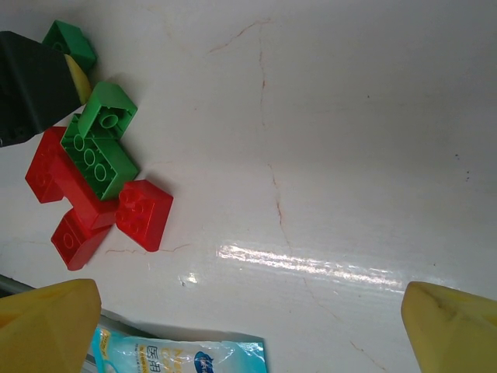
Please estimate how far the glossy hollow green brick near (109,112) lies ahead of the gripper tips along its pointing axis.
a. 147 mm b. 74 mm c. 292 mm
a
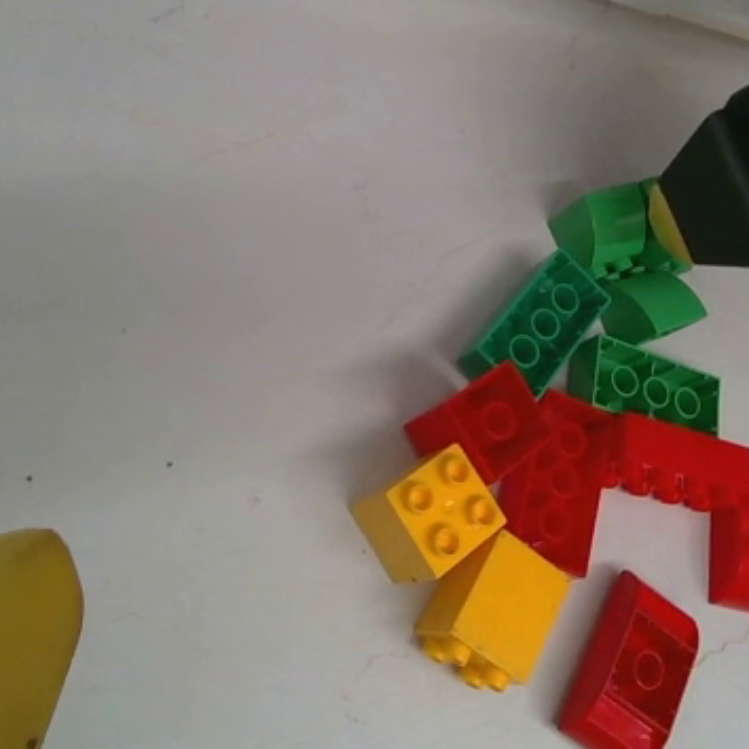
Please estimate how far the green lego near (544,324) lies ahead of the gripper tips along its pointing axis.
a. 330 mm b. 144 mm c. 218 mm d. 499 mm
c
